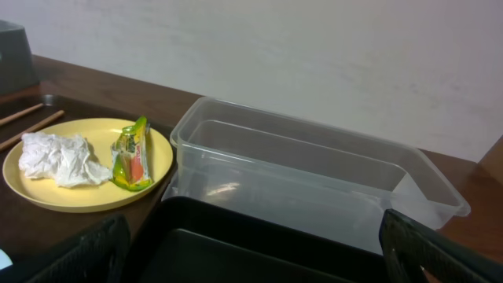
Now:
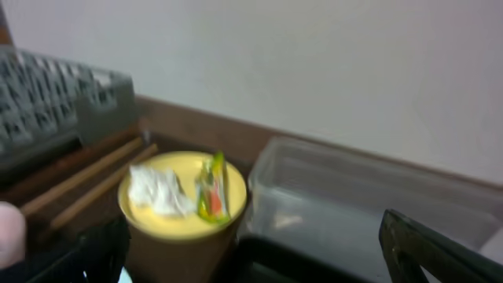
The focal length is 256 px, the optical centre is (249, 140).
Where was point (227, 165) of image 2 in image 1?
[151, 130]
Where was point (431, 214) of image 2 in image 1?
[353, 166]
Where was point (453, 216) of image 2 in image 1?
[371, 166]
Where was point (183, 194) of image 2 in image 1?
[96, 162]
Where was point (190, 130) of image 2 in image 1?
[109, 96]
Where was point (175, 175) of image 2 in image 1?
[87, 142]
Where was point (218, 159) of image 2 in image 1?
[141, 124]
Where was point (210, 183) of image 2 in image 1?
[130, 149]
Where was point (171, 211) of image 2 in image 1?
[80, 180]
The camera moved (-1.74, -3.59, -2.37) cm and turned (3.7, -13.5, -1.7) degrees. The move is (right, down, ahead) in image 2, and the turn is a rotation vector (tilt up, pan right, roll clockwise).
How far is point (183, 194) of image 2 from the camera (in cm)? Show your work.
In image 1: (96, 162)
Lens distortion: small
Without the rotation = (96, 162) rotated by (-3.7, 13.5, 1.7) degrees = (168, 172)
Disparity in y = 172 - 194 = -22 px
Pixels from centre = 172 - 140 = 32 px
Depth = (focal length × move down - pixels from centre × move ahead) / disparity = (256 × (-3.59) - 32 × (-2.37)) / (-22) = (-919.04 - (-75.84)) / (-22) = -843.2 / (-22) = 38.3 cm
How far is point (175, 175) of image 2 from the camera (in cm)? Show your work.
In image 1: (87, 142)
Lens distortion: small
Without the rotation = (87, 142) rotated by (-3.7, 13.5, 1.7) degrees = (161, 154)
Disparity in y = 154 - 175 = -21 px
Pixels from centre = 154 - 140 = 14 px
Depth = (focal length × move down - pixels from centre × move ahead) / disparity = (256 × (-3.59) - 14 × (-2.37)) / (-21) = (-919.04 - (-33.18)) / (-21) = -885.86 / (-21) = 42.2 cm
